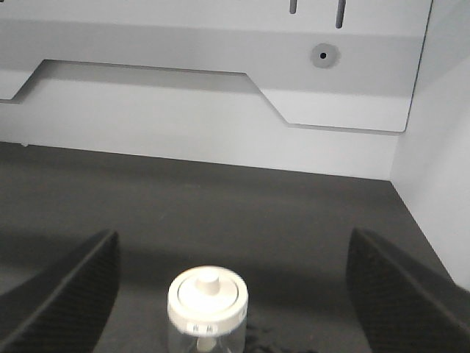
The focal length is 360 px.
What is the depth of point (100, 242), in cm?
10.3
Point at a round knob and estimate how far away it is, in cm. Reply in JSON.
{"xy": [208, 283], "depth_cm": 36.0}
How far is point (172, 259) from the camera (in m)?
0.548
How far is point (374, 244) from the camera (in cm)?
10.5
